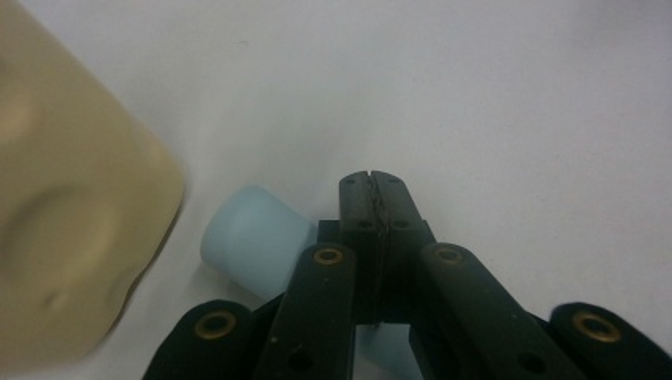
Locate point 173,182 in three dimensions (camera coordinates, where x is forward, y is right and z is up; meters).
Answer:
(0.123, -0.058, 0.003)

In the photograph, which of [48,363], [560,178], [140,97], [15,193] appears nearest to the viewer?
[15,193]

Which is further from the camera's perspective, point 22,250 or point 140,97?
point 140,97

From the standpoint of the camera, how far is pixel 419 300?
0.248 ft

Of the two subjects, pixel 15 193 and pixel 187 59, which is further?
pixel 187 59

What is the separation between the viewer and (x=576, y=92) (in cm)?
14.5

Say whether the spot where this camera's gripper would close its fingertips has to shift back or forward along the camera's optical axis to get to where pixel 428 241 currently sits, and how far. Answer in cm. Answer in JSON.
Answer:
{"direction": "back", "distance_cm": 3.2}

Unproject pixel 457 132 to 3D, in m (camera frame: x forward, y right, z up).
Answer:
(0.141, 0.050, 0.024)

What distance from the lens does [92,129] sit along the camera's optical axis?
8.5 centimetres

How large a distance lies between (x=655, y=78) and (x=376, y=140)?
121mm

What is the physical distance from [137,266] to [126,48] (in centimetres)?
12.0

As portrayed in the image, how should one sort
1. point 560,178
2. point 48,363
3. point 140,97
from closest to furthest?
point 48,363, point 560,178, point 140,97

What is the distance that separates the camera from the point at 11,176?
6.9cm

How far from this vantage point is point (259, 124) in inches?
5.87

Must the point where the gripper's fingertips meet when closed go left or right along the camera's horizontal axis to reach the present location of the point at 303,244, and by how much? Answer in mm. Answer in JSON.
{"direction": "left", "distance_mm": 19}

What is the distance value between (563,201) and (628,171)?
2.9 cm

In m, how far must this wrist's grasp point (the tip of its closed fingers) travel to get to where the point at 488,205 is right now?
0.050

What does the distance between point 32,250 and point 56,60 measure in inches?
1.69

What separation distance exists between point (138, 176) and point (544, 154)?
146 mm

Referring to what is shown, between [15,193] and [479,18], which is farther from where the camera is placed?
[479,18]

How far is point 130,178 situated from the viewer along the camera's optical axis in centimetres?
10.0

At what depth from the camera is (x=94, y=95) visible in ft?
0.281

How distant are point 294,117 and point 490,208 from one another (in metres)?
0.088

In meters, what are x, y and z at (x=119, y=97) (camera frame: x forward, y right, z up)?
(0.160, -0.102, 0.044)

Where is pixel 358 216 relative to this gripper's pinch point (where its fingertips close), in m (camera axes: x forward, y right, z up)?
(-0.029, -0.004, 0.001)

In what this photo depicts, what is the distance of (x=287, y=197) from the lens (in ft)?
0.444

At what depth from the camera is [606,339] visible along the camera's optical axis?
55 mm
